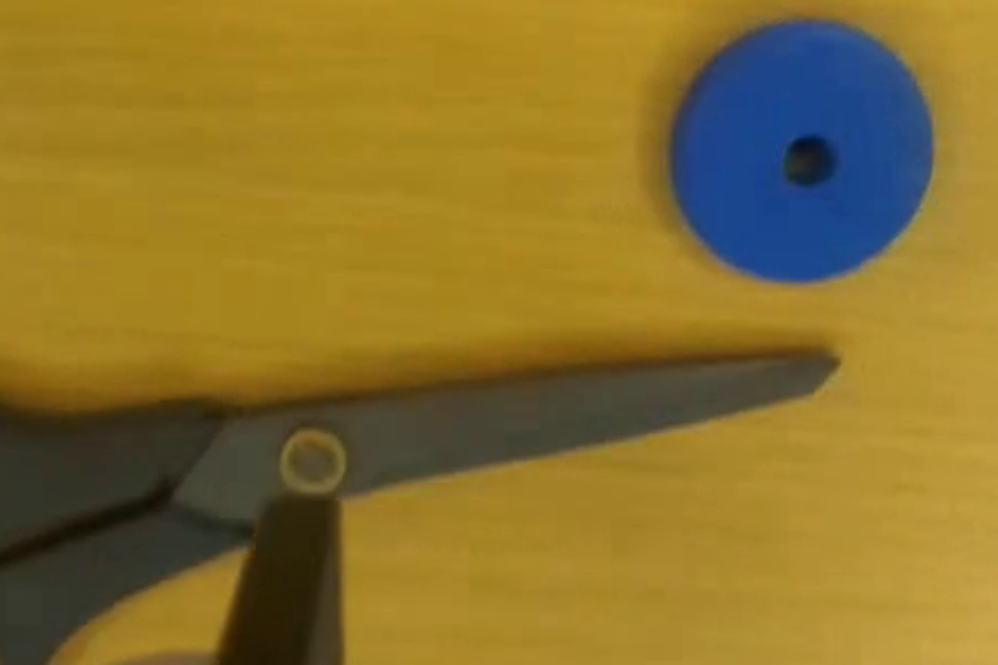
(1) Width of the blue disc please.
Solution: roughly 1.5 inches
